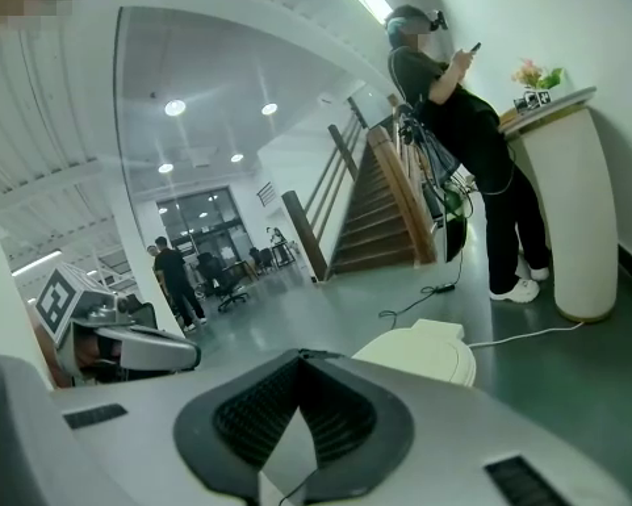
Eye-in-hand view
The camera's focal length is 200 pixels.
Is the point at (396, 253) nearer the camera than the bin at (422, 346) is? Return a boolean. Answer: False
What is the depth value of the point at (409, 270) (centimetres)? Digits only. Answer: 180.2
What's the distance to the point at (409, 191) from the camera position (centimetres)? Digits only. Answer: 160.5
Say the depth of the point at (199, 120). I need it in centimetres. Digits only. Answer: 395.8
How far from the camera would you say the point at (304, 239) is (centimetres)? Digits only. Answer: 263.8
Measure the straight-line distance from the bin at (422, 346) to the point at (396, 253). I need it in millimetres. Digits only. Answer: 1866
